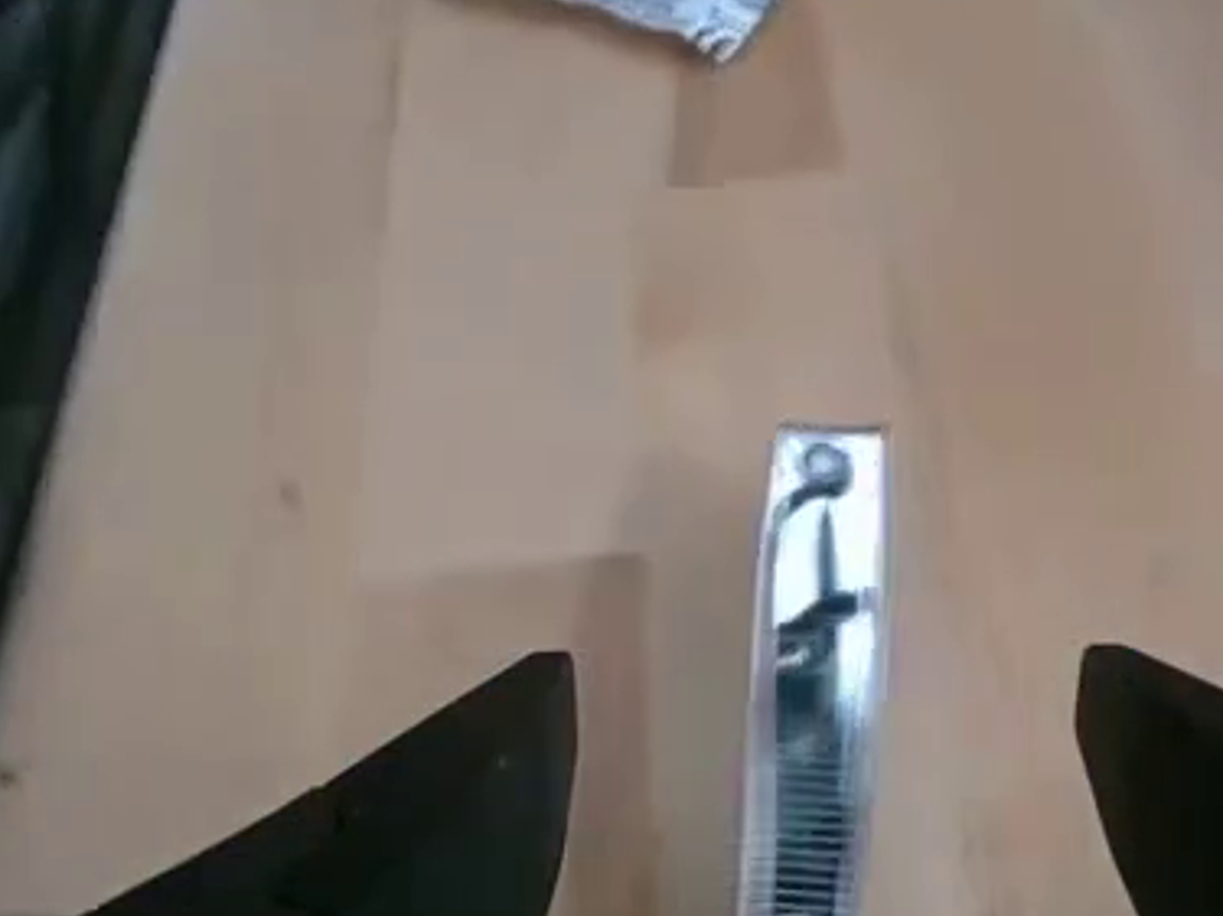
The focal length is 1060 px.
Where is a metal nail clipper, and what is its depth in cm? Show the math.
Position in the image: (807, 731)
Endpoints: (749, 755), (869, 763)
Apparent size = √((869 − 749)² + (763 − 755)²) = 120 px
Actual size ≈ 1.4 cm
Distance from the camera = focal length × actual size / apparent size = 1060 × 1.4 / 120 = 12.4 cm
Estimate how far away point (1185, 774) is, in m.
0.085
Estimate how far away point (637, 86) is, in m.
0.199
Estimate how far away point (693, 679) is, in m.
0.141
